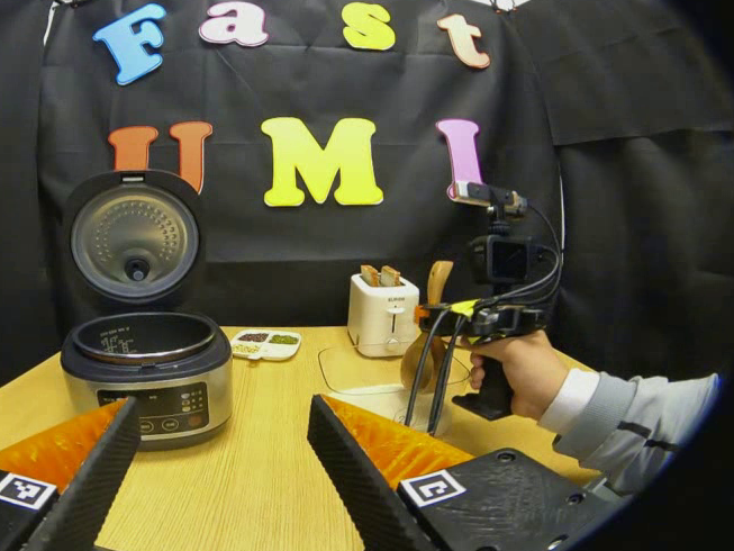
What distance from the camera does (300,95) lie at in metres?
0.97

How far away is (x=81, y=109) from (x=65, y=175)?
0.891 feet

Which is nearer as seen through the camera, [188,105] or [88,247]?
[88,247]

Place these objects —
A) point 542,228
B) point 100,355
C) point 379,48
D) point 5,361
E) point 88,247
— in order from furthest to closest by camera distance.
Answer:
point 542,228, point 379,48, point 5,361, point 88,247, point 100,355

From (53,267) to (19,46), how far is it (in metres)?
0.91

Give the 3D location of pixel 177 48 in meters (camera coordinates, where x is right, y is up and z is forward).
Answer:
(-0.545, 0.850, 0.824)

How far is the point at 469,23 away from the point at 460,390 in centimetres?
142.3

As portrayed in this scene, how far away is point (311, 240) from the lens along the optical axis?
102.4cm

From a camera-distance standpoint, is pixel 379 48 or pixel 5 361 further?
pixel 379 48

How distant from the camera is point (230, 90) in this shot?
904 millimetres

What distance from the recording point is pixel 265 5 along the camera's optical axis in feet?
2.88

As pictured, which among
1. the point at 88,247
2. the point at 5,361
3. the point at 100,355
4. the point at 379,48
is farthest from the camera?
the point at 379,48

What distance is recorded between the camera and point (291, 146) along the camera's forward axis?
0.98m

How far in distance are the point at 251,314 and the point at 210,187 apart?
0.44 m

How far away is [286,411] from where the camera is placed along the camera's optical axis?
51.4cm

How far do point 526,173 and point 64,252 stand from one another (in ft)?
4.45

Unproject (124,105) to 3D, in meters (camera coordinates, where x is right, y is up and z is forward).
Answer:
(-0.713, 0.615, 0.804)

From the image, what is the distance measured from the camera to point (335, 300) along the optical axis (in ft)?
3.49

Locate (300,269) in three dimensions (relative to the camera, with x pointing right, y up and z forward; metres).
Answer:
(-0.191, 0.020, 1.023)

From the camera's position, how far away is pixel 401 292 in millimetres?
737

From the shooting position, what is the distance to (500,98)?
1.12m

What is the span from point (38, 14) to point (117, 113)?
0.64m

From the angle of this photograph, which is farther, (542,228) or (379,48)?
(542,228)
